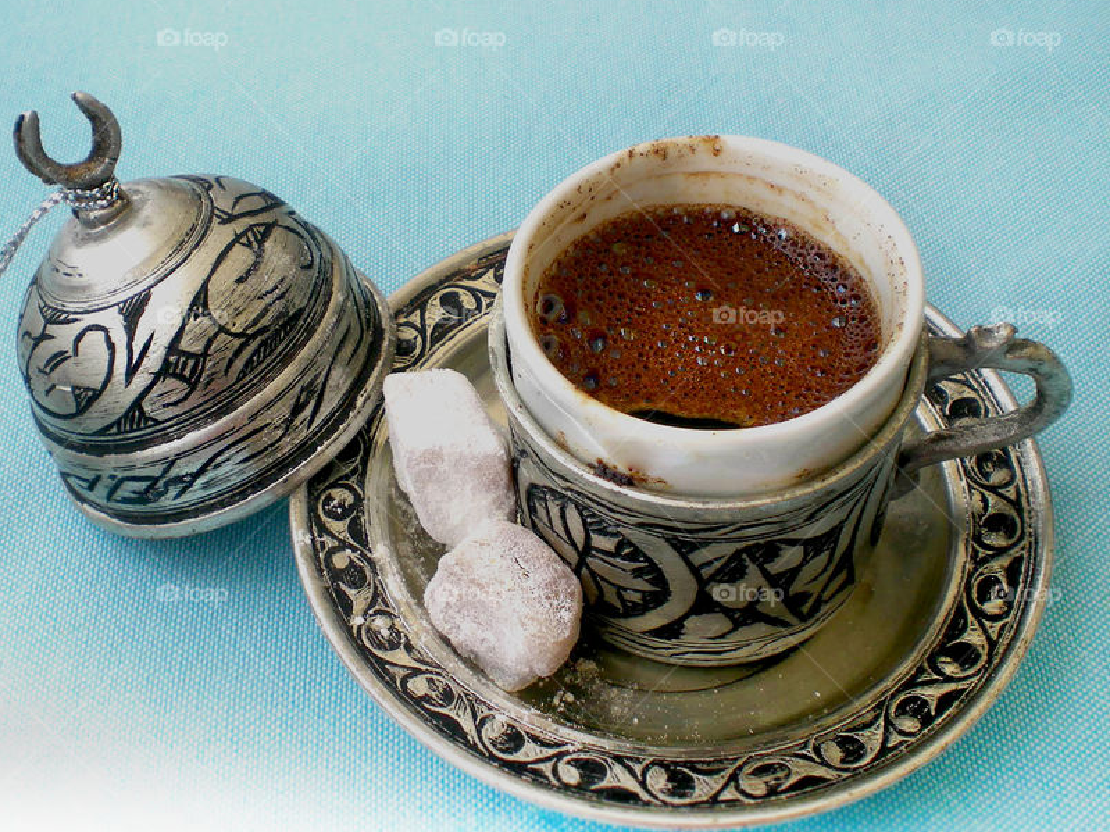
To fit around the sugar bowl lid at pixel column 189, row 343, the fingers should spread 5.7 cm.
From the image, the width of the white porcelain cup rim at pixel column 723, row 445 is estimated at 5.8 cm.
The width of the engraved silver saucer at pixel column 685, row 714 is 10.8 cm.
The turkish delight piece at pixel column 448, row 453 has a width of 1.7 cm.
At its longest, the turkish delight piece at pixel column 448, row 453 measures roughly 2.7 cm.
